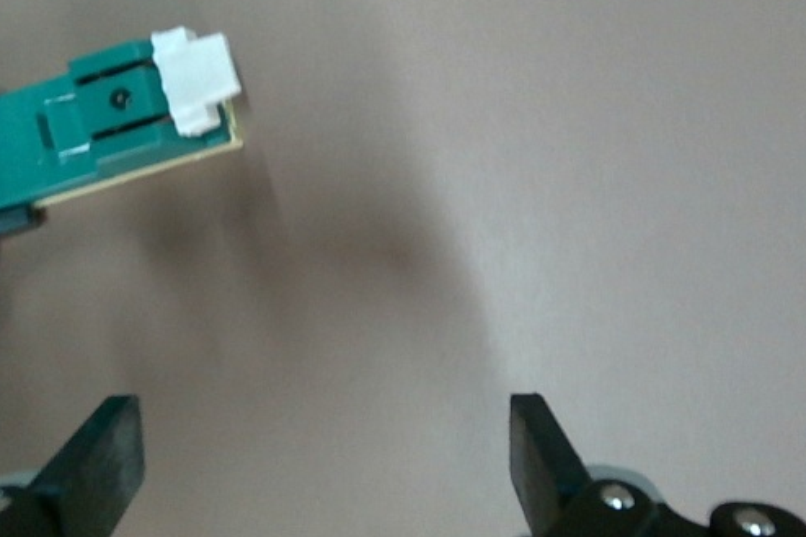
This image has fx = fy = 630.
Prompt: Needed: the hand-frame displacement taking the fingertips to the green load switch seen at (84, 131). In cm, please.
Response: 9.8 cm to the left, then 7.1 cm up, then 9.1 cm forward

